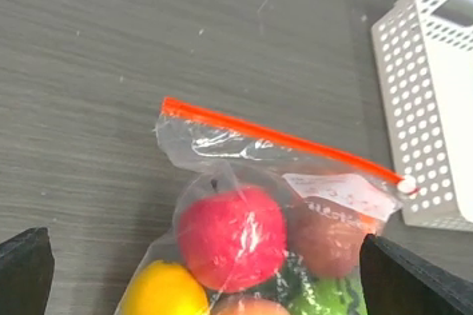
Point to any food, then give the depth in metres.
(231,236), 0.35 meters

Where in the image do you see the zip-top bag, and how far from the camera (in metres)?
(253,260), 0.36 meters

